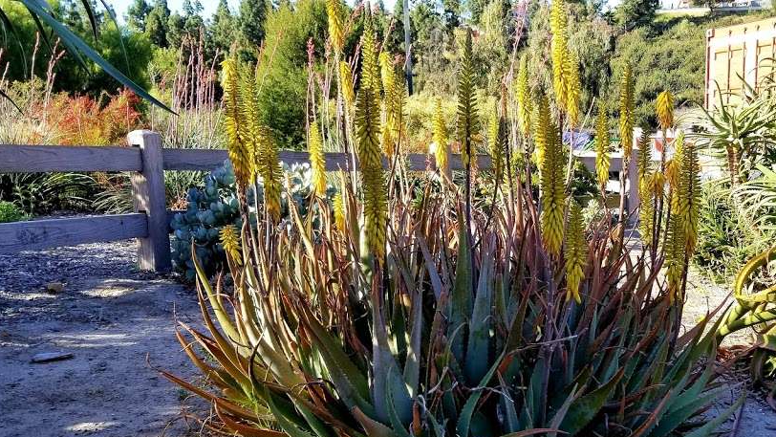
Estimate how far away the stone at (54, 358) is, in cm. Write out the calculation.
Opposite edges: (30, 359), (73, 354)
Actual span: about 21.1 cm
Span in pixels = sqrt((73 - 30)^2 + (359 - 354)^2) = 43 px
Focal length: about 770 px
Depth = focal length * actual span / span in pixels = 770 * 21.1 / 43 = 377.8 cm
